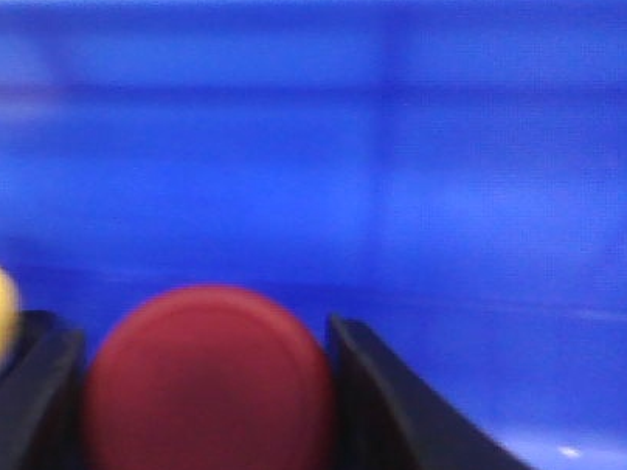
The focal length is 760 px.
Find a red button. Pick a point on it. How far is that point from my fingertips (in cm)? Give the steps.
Where the fingertips would meet: pixel (205, 383), depth ≈ 11.7 cm
Red button: pixel (207, 413), depth ≈ 9.8 cm
Forward = object depth - fingertip depth = 9.8 - 11.7 = -1.9 cm
Right of the fingertips ≈ 0.0 cm
Down from the fingertips ≈ -0.1 cm
Straight-line distance = √(forward² + right² + down²) = √((-1.9)² + 0.0² + (-0.1)²) = 1.9 cm
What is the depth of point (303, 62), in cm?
14.7
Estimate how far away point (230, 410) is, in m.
0.098
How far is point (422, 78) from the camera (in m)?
0.147
